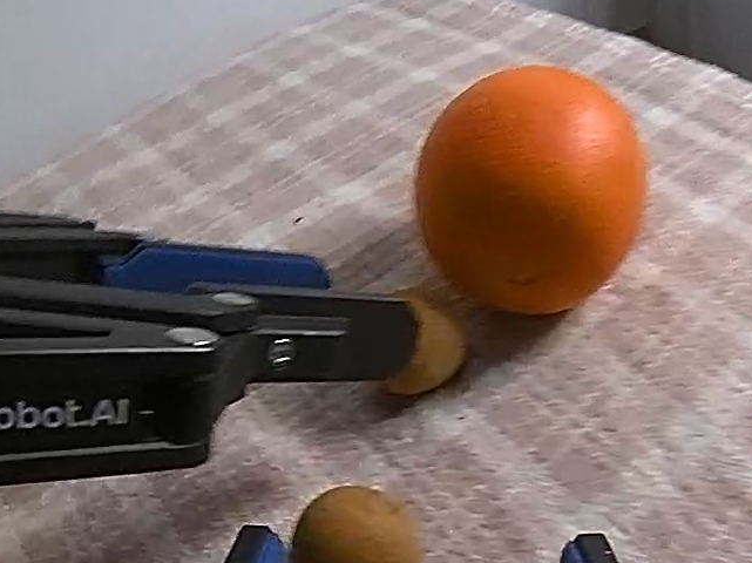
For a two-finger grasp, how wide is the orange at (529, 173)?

Best guess: 0.060 m.

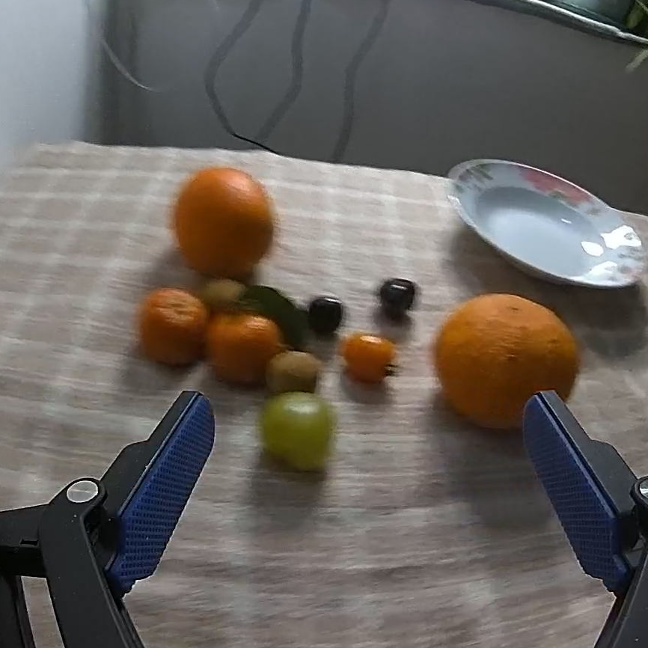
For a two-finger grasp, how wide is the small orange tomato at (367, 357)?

Best guess: 0.026 m.

